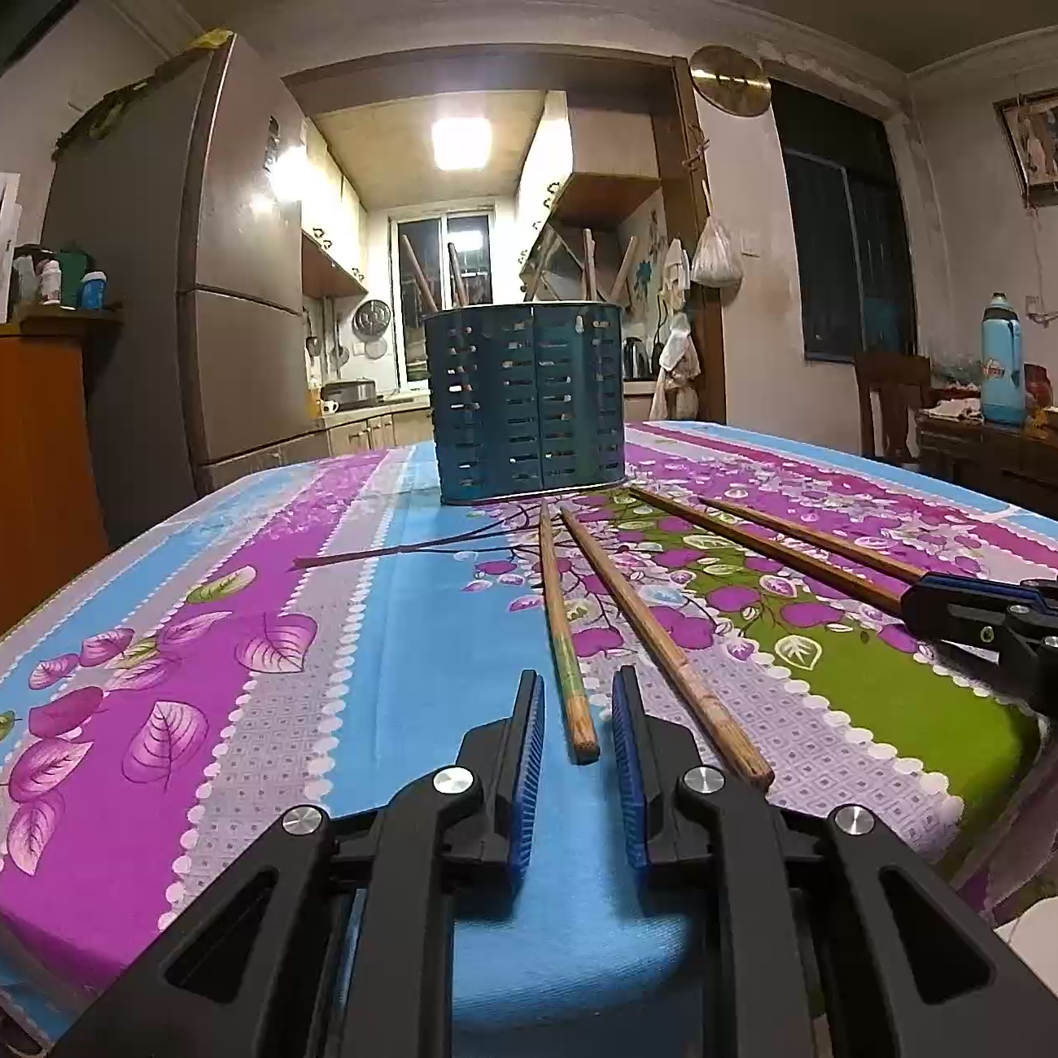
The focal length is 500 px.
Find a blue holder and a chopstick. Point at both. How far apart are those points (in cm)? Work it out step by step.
Blue holder: pixel (525, 383), depth ≈ 33.4 cm
Chopstick: pixel (728, 736), depth ≈ 10.9 cm
Difference across the image ≈ 17.6 cm
Depth difference = 33.4 - 10.9 = 22.5 cm
Total distance = √(difference across the image² + depth difference²) = √(17.6² + 22.5²) = 28.6 cm
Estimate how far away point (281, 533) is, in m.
0.321
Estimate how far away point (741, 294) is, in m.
1.486
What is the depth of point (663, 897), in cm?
7.4
